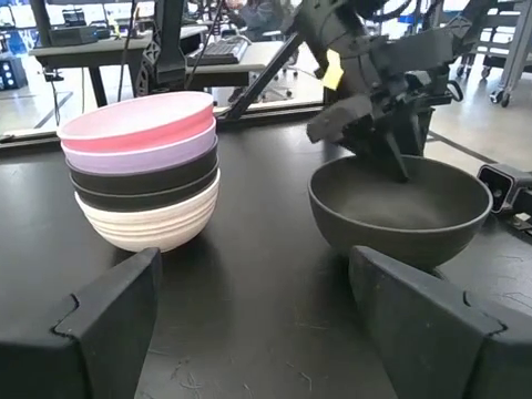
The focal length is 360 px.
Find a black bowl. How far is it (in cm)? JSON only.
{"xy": [416, 220], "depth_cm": 35.9}
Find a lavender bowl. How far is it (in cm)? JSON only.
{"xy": [162, 156], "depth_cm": 29.1}
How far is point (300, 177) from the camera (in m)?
0.52
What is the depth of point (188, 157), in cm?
30.7
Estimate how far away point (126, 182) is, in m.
0.29
